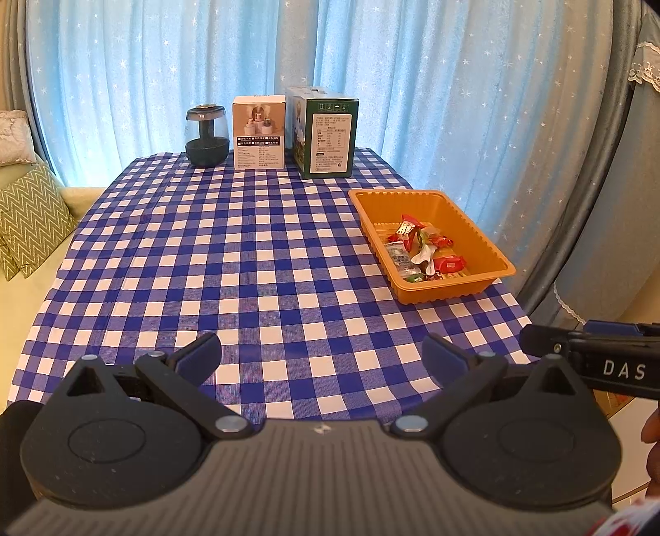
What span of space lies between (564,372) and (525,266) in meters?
1.42

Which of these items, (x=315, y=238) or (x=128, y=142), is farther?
(x=128, y=142)

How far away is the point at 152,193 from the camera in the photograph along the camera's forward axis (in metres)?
0.65

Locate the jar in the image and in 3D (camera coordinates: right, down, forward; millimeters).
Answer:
[208,135], at (-311, -342, 757)

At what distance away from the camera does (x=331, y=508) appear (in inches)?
1.50

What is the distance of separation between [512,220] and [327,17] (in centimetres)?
110.6

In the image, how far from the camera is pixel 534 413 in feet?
0.17

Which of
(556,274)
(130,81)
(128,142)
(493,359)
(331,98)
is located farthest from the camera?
(556,274)

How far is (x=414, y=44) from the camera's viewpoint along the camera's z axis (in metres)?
0.80

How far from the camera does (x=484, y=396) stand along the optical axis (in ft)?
0.23

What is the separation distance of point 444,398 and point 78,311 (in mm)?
502

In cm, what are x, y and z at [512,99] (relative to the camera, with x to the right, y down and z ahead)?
(68.8, -58.0, 84.0)

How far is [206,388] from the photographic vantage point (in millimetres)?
310

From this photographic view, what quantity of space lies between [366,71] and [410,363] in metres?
0.86

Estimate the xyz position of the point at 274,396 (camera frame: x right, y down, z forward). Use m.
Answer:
(-0.052, 0.149, 0.314)

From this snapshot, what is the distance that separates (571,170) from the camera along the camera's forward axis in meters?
0.88

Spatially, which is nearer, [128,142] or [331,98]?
[331,98]

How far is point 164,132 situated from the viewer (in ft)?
3.33
